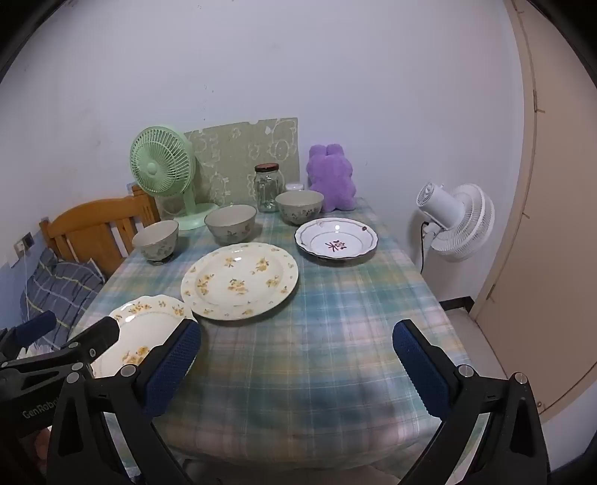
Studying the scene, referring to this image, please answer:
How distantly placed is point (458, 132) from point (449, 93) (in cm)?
15.6

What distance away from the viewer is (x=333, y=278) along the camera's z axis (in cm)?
41.0

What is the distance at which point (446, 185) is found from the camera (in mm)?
747

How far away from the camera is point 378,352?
274 millimetres

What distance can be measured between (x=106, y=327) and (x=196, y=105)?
739 mm

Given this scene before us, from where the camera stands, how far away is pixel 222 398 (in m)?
0.228

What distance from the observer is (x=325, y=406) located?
0.219m

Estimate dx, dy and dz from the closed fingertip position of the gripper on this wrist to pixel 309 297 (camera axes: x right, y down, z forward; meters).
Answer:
(0.019, 0.032, 0.245)

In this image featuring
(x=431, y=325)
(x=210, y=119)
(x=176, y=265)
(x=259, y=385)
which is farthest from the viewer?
(x=210, y=119)

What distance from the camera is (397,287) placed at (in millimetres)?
375

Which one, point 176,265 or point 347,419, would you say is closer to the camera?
point 347,419

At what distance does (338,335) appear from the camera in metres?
0.305

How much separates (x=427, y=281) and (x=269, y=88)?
1.095 metres

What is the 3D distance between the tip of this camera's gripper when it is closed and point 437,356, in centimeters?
7.9

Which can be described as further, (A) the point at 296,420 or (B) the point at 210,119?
(B) the point at 210,119

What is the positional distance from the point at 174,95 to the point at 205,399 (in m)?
0.827

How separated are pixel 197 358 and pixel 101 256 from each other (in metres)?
1.008

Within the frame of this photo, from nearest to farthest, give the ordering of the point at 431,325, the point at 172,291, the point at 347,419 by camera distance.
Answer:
the point at 347,419, the point at 431,325, the point at 172,291

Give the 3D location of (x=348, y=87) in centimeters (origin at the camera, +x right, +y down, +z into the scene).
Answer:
(16.1, -52.8, 56.6)

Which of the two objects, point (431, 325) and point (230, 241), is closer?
point (431, 325)

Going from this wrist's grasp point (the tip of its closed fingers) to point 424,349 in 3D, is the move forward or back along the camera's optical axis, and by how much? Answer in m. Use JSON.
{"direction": "back", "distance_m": 0.052}

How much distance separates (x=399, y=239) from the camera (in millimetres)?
880

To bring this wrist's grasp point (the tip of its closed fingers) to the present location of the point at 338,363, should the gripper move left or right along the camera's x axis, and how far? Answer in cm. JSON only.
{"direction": "right", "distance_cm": 5.1}

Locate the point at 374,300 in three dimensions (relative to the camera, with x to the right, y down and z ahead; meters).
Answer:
(0.127, 0.073, 0.355)

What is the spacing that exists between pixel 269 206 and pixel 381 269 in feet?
1.261

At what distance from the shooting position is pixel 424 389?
0.069m

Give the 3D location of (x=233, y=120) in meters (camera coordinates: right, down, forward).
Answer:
(-0.203, -0.428, 0.620)
